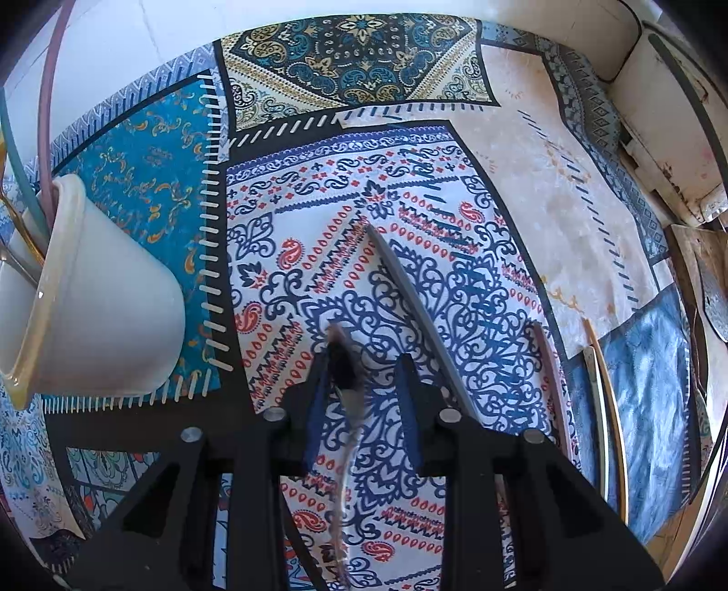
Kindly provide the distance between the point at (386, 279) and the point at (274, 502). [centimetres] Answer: 11.3 centimetres
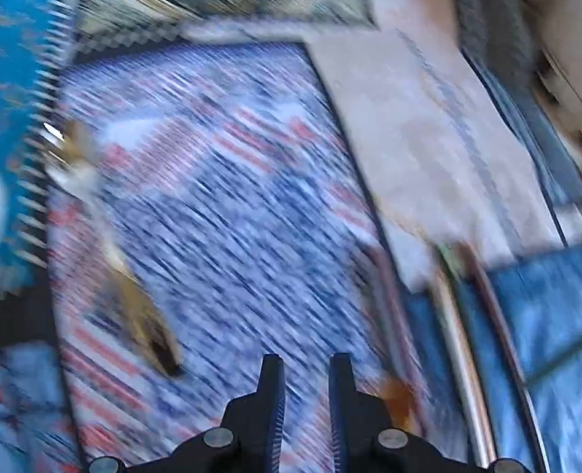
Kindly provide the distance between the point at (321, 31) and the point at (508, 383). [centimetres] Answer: 28.0 centimetres
